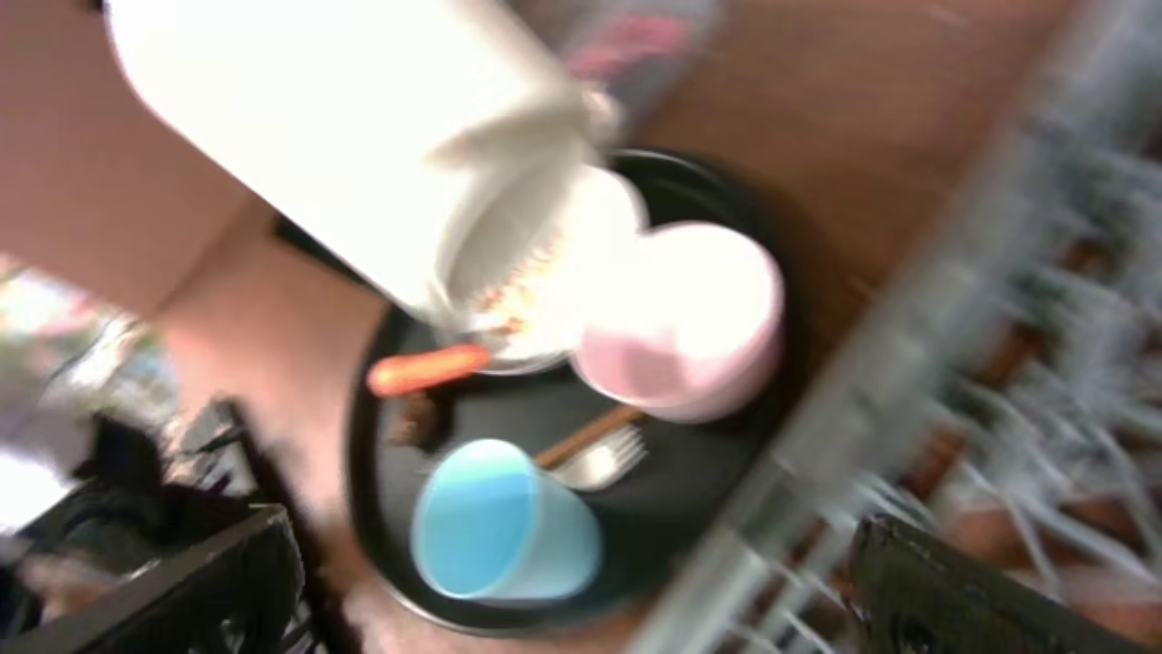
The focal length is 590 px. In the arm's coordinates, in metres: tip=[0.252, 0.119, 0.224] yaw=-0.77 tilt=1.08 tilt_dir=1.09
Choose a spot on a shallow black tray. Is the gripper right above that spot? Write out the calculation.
Shallow black tray: at (656, 511)
Going straight down, the gripper lands at: (820, 652)
Gap right in the image ≈ -0.075 m
Gap up in the image ≈ 0.074 m
Image right, in the arm's axes = (cos(yaw), sin(yaw)) = (cos(-0.77), sin(-0.77)) = (0.718, -0.696)
Image up, in the arm's axes = (-sin(yaw), cos(yaw)) = (0.696, 0.718)
Move = gap right · image right + gap up · image up = -0.075 · (0.718, -0.696) + 0.074 · (0.696, 0.718) = (-0.002, 0.105) m
Target = tip + move = (0.252, 0.119) + (-0.002, 0.105) = (0.250, 0.224) m
Distance to move = √((-0.002)² + 0.105²) = 0.105 m
Lined up (within 0.02 m)? 0.105 ≥ 0.02, so no
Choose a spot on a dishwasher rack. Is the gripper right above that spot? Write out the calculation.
Dishwasher rack: at (974, 426)
Going straight down, the gripper lands at: (820, 652)
Gap right in the image ≈ 0.088 m
Gap up in the image ≈ 0.086 m
Image right, in the arm's axes = (cos(yaw), sin(yaw)) = (cos(-0.77), sin(-0.77)) = (0.718, -0.696)
Image up, in the arm's axes = (-sin(yaw), cos(yaw)) = (0.696, 0.718)
Move = gap right · image right + gap up · image up = 0.088 · (0.718, -0.696) + 0.086 · (0.696, 0.718) = (0.123, 0.001) m
Target = tip + move = (0.252, 0.119) + (0.123, 0.001) = (0.375, 0.120) m
Distance to move = √(0.123² + 0.001²) = 0.123 m
Lined up (within 0.02 m)? 0.123 ≥ 0.02, so no
